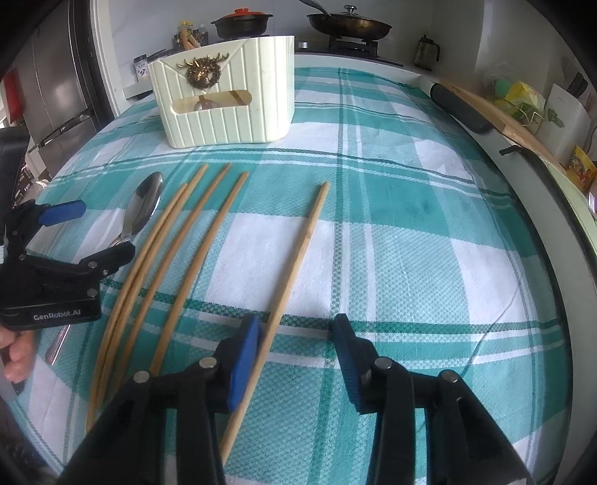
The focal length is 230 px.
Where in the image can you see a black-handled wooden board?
(485, 108)

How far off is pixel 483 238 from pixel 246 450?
0.244 meters

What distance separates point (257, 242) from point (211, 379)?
105 mm

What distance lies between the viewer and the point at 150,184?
166mm

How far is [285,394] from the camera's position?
0.103 m

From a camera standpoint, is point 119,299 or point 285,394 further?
point 119,299

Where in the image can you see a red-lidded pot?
[243, 22]

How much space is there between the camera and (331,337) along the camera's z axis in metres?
0.119

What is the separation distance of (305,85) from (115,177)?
401 millimetres

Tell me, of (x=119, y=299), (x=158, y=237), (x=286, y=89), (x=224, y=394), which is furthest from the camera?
(x=286, y=89)

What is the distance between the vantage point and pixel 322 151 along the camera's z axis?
22.2cm

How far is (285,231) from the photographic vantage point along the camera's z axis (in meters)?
0.162

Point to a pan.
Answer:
(350, 22)

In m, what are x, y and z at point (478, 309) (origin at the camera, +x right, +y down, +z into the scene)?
(0.132, 0.037, 0.123)

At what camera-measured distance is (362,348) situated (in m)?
0.082

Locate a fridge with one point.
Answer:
(56,93)

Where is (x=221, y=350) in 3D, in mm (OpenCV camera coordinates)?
(-29, 36, 82)

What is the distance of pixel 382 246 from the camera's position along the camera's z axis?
0.508ft

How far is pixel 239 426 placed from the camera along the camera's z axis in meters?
0.091

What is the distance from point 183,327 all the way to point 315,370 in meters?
0.080

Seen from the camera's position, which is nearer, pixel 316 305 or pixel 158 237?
pixel 316 305
